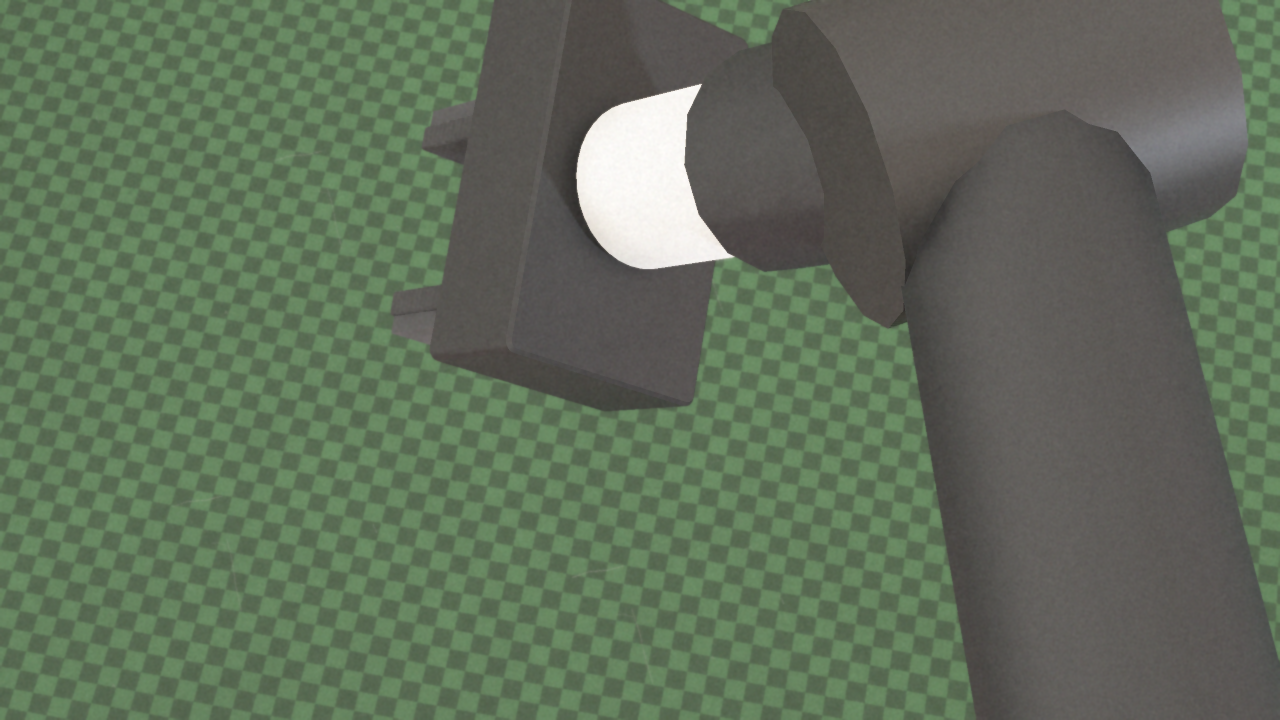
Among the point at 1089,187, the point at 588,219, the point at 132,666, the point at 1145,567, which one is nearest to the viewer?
the point at 1145,567

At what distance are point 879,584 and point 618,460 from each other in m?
0.23

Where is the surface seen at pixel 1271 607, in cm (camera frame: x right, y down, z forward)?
(50.3, 19.7, 166.9)

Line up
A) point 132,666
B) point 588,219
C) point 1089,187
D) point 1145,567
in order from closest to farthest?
point 1145,567
point 1089,187
point 588,219
point 132,666

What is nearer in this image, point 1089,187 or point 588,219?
point 1089,187

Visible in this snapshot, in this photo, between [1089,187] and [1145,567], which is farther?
[1089,187]

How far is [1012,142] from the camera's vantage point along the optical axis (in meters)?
0.39

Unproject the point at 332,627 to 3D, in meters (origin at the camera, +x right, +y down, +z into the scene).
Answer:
(-0.244, 0.212, 1.660)

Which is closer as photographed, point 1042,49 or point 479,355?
point 1042,49

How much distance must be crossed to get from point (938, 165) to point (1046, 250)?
0.03m

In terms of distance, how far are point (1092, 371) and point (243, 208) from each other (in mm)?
1526

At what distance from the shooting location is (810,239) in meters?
0.45

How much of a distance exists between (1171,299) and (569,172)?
17.4 cm

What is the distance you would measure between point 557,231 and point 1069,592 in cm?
19.9

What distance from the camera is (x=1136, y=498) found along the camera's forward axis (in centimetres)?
35.0

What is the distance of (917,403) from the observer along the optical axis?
1745 mm

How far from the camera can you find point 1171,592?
0.34 m

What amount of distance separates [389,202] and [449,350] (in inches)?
52.35

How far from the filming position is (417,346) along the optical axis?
1767 mm

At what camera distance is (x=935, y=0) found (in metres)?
0.40

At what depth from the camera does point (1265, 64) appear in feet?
6.21

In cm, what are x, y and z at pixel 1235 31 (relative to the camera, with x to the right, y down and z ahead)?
(54.2, -29.9, 190.7)

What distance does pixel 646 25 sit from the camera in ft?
1.73
